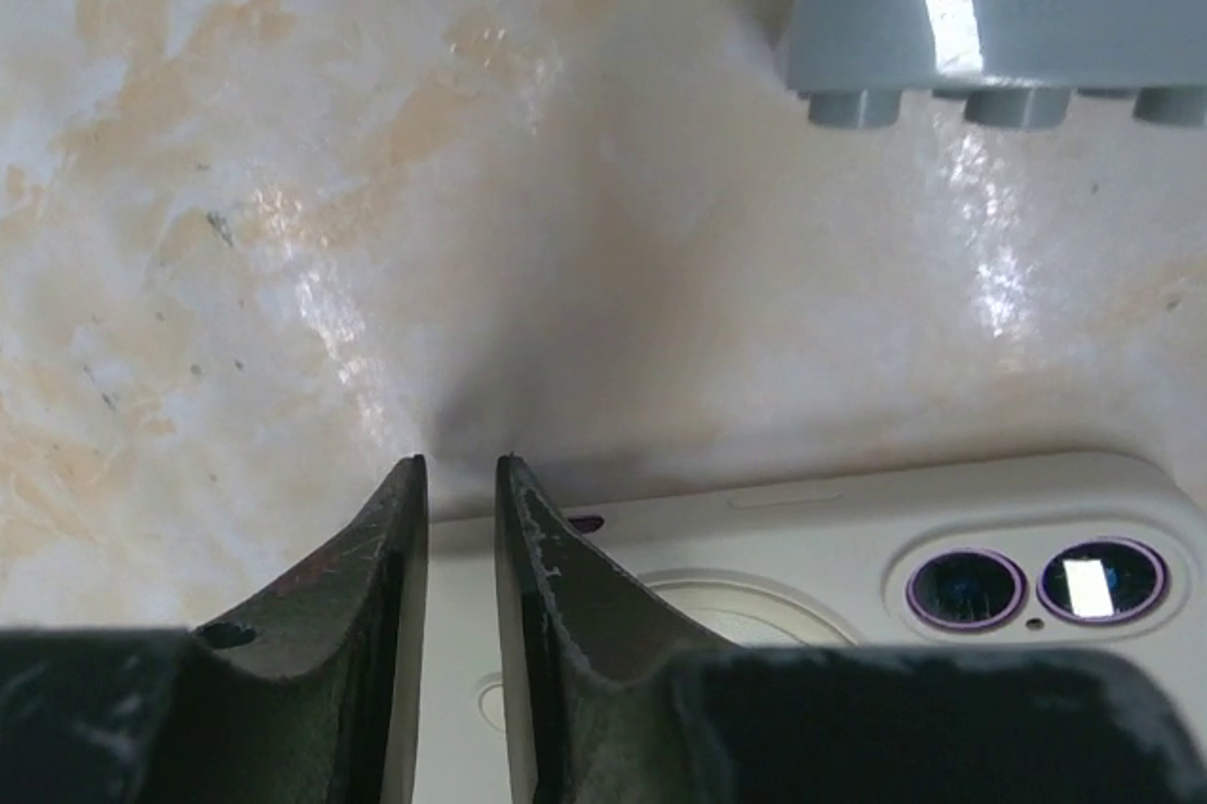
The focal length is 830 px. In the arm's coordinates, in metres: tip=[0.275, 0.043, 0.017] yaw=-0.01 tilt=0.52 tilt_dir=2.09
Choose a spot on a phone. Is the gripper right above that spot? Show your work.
Phone: pixel (970, 586)
Where the gripper would land: (470, 453)
Offset right in the picture ≈ 0.083 m
Offset up in the picture ≈ -0.002 m
Picture right, in the arm's axes = (cos(yaw), sin(yaw)) = (cos(-0.01), sin(-0.01)) = (1.000, -0.010)
Picture up, in the arm's axes = (-sin(yaw), cos(yaw)) = (0.010, 1.000)
Move = offset right * picture right + offset up * picture up = 0.083 * (1.000, -0.010) + (-0.002) * (0.010, 1.000) = (0.083, -0.003) m
New position = tip + move = (0.275, 0.043) + (0.083, -0.003) = (0.358, 0.040) m
Length of the move = sqrt(0.083^2 + (-0.003)^2) = 0.083 m
Lined up (within 0.02 m)? 0.083 >= 0.02, so no
